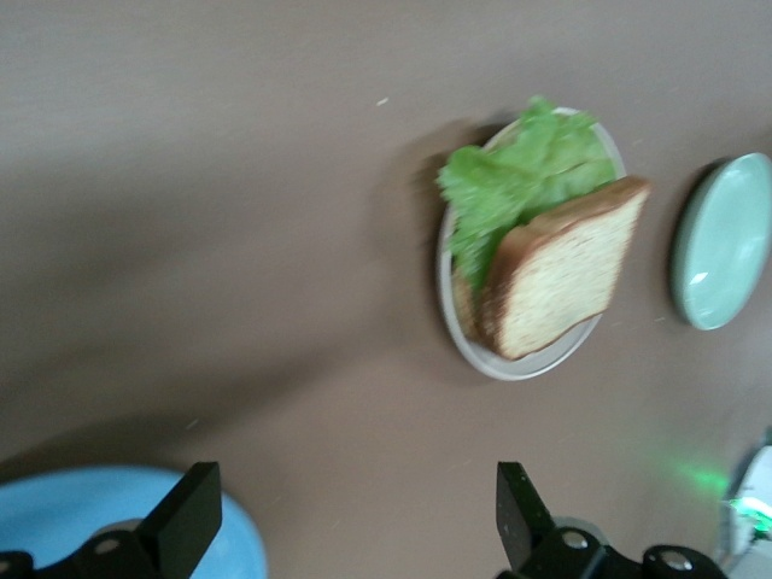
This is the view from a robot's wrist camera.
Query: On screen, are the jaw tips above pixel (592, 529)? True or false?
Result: true
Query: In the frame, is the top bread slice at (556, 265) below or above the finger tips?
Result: above
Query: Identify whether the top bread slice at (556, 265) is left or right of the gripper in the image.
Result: right
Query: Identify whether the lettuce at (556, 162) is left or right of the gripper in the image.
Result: right
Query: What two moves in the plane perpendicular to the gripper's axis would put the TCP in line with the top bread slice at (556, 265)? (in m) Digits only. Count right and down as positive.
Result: [0.116, -0.068]
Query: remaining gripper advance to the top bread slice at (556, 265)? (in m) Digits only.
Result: 0.139
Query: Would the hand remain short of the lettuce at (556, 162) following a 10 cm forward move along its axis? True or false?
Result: true
